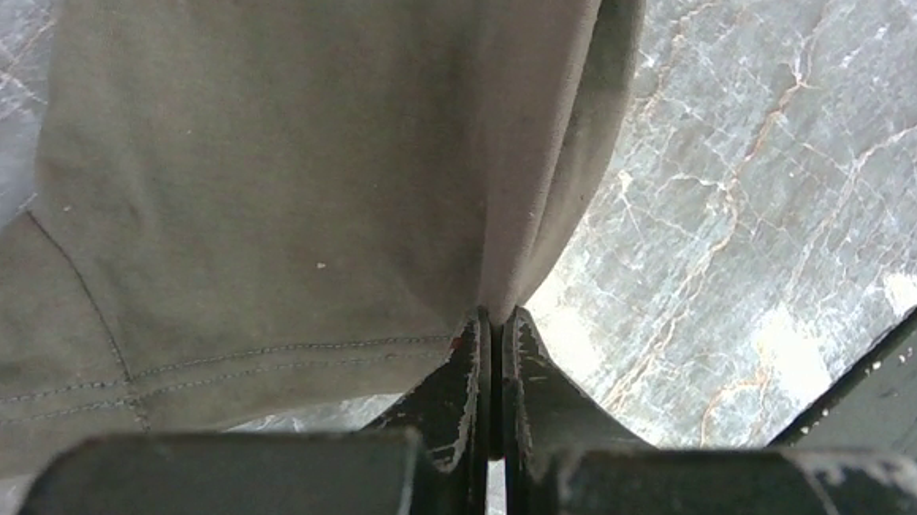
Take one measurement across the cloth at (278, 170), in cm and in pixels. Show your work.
Physical span ≈ 15.2 cm
Opposite edges: (37, 170), (604, 170)
Span in pixels = 604 - 37 = 567 px
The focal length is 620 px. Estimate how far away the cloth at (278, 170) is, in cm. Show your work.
Distance = focal length · physical span / span in pixels = 620 · 15.2 / 567 = 16.6 cm
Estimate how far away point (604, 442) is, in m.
0.075
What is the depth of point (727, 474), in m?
0.033
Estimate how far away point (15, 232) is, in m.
0.151
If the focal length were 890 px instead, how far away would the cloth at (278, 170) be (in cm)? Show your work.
Distance = focal length · physical span / span in pixels = 890 · 15.2 / 567 = 23.9 cm
